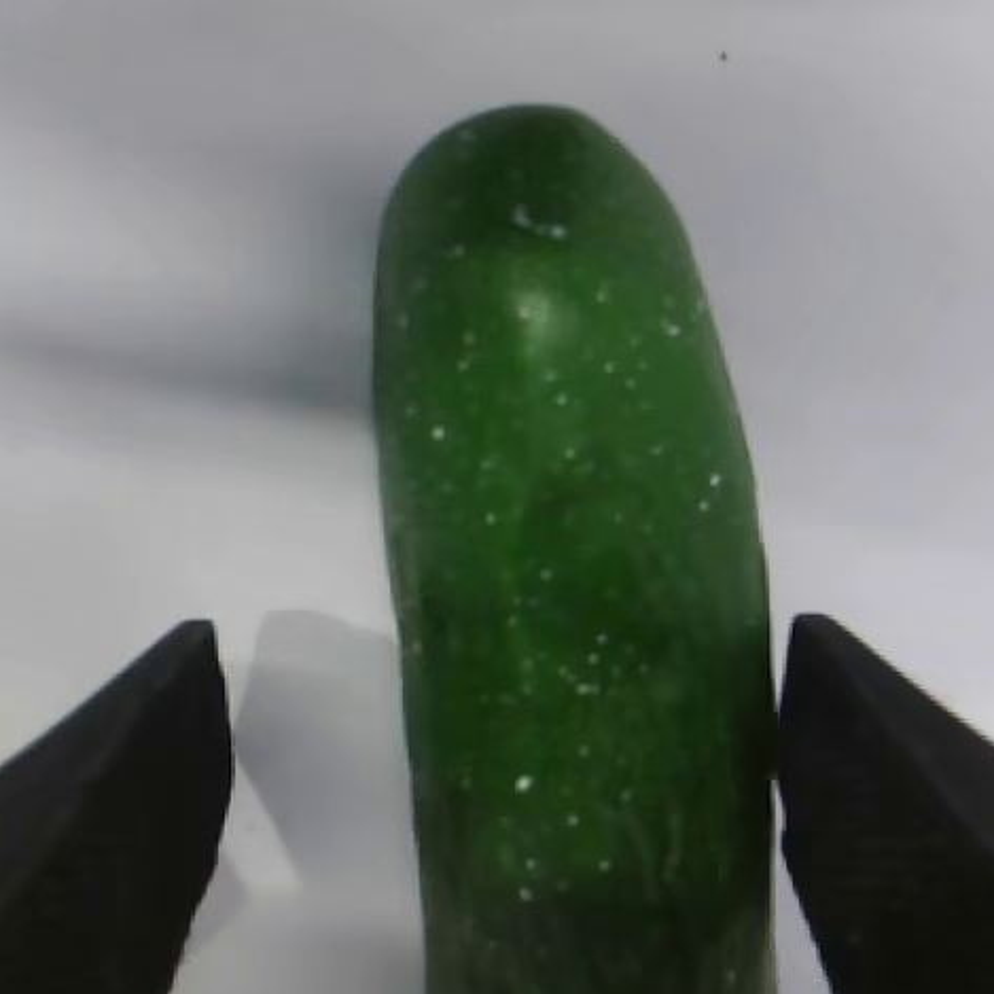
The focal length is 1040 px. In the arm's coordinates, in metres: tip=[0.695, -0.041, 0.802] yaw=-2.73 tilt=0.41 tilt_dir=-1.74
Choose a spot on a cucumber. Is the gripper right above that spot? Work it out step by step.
Cucumber: at (560, 488)
Where the gripper would land: (500, 687)
Error right in the picture ≈ 0.000 m
Error up in the picture ≈ 0.026 m
Picture right, in the arm's axes = (cos(yaw), sin(yaw)) = (cos(-2.73), sin(-2.73)) = (-0.916, -0.400)
Picture up, in the arm's axes = (-sin(yaw), cos(yaw)) = (0.400, -0.916)
Move = error right * picture right + error up * picture up = 0.000 * (-0.916, -0.400) + 0.026 * (0.400, -0.916) = (0.010, -0.024) m
Target = tip + move = (0.695, -0.041) + (0.010, -0.024) = (0.705, -0.065) m
Distance to move = sqrt(0.010^2 + (-0.024)^2) = 0.026 m
Lined up (within 0.02 m)? 0.026 >= 0.02, so no
